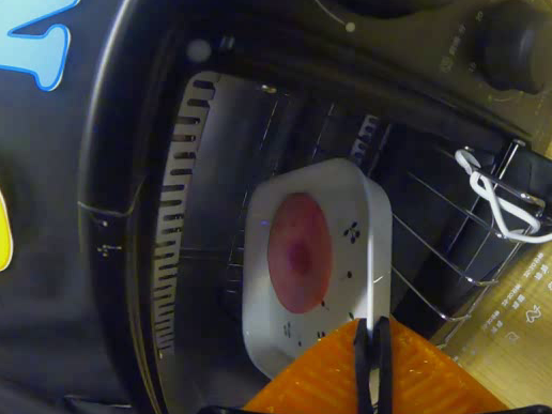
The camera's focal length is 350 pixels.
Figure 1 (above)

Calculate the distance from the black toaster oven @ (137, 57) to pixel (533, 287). approximately 20.9 centimetres
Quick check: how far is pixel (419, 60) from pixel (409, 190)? approximately 12.1 centimetres
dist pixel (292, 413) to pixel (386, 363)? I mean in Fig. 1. approximately 3.9 centimetres
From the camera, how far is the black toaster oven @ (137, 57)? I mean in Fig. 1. approximately 6.0 centimetres
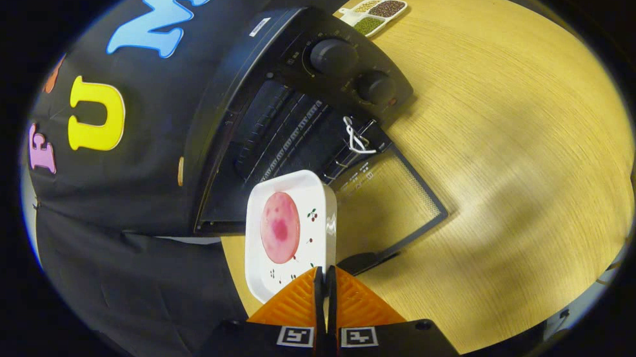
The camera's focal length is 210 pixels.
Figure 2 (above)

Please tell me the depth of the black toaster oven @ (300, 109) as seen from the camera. approximately 31.7 centimetres
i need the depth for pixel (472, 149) approximately 18.7 centimetres
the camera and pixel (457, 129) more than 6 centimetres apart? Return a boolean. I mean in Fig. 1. true
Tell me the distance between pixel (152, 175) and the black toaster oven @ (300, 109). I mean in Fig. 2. approximately 67.3 centimetres
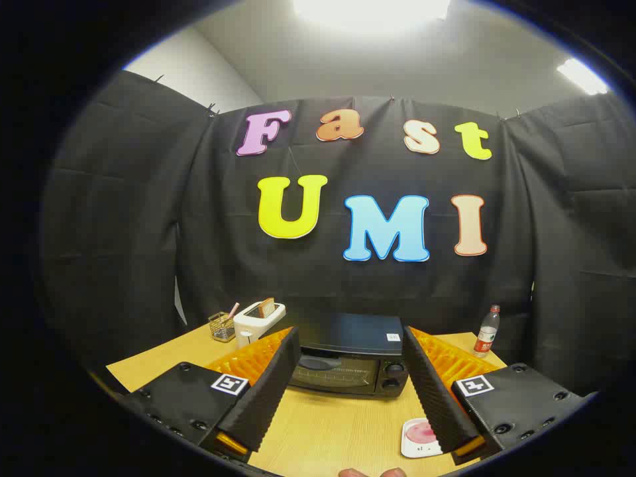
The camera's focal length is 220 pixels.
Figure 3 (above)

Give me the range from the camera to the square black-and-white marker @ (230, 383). approximately 6.4 centimetres
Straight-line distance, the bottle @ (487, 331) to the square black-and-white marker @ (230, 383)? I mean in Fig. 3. approximately 73.8 centimetres
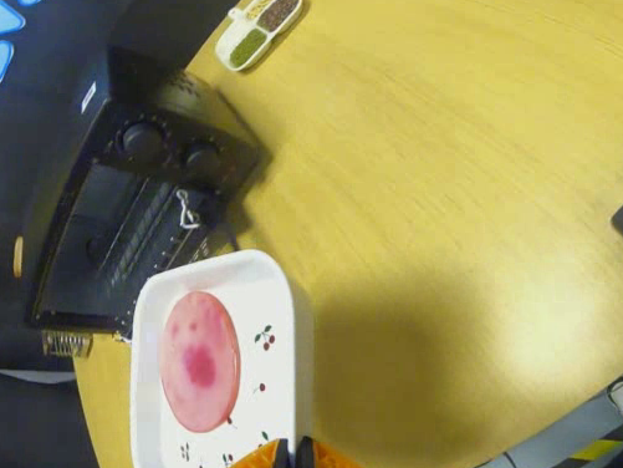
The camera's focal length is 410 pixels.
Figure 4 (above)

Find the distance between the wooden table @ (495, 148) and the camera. approximately 26.6 centimetres
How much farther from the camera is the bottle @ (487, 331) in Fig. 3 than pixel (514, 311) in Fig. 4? 23.6 centimetres
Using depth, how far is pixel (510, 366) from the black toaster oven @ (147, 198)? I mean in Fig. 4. approximately 47.6 centimetres
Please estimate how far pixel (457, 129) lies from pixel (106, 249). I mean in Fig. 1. approximately 12.3 centimetres
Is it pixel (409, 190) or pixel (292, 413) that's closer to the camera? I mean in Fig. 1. pixel (292, 413)
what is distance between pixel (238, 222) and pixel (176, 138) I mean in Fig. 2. approximately 50.3 centimetres
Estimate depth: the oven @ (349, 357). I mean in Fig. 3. approximately 36.8 centimetres
